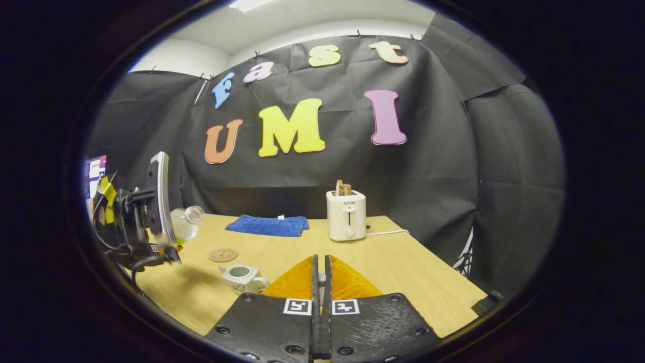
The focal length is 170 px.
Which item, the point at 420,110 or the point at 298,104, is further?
the point at 298,104

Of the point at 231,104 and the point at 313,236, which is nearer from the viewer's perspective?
the point at 313,236

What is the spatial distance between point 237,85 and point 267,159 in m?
0.779

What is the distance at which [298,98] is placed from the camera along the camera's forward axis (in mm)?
743

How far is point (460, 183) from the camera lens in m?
0.559

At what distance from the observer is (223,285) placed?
262 mm

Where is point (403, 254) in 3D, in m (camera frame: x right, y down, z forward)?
(0.228, 0.178, 0.388)

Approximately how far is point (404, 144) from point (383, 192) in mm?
268

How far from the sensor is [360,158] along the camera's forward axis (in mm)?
704

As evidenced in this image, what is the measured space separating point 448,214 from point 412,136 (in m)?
0.437

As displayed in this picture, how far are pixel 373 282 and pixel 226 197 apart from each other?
0.965 metres

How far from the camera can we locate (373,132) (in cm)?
65.5

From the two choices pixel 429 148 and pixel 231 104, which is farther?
pixel 231 104

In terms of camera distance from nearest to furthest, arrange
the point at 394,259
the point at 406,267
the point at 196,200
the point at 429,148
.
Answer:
the point at 406,267 < the point at 394,259 < the point at 429,148 < the point at 196,200

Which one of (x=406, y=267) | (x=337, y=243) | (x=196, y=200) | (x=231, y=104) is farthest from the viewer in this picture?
(x=196, y=200)

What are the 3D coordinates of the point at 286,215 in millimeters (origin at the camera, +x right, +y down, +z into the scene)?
(-177, 104, 854)

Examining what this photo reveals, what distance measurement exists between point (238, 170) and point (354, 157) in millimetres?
658

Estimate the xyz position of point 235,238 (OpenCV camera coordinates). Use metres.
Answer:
(-0.330, 0.179, 0.562)

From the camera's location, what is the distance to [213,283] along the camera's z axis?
0.845 feet

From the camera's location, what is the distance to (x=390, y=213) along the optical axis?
0.755m

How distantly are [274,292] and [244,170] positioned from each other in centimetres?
91.6

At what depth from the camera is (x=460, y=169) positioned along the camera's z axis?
1.795ft

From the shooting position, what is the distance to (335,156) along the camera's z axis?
0.730 metres
